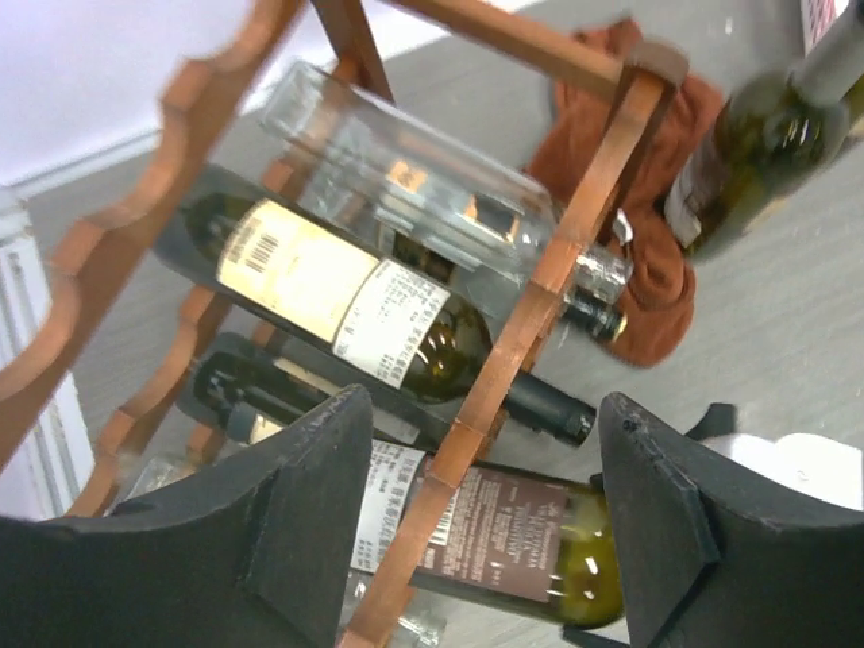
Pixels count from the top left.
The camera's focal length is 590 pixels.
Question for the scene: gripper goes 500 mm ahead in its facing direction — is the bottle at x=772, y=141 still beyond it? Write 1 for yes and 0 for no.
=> 0
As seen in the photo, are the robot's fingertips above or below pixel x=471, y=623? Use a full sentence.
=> The robot's fingertips appear above pixel x=471, y=623 in the photo.
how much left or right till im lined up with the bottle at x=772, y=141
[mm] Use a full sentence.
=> The TCP must translate sideways to align with the bottle at x=772, y=141, by 172 mm right.
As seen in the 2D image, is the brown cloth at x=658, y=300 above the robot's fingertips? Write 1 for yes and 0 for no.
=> 1.
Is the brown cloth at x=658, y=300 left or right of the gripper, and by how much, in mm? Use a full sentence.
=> The left/right gap between the gripper fingers and the brown cloth measures 142 mm right.
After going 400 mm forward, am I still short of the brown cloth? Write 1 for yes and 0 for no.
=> 0
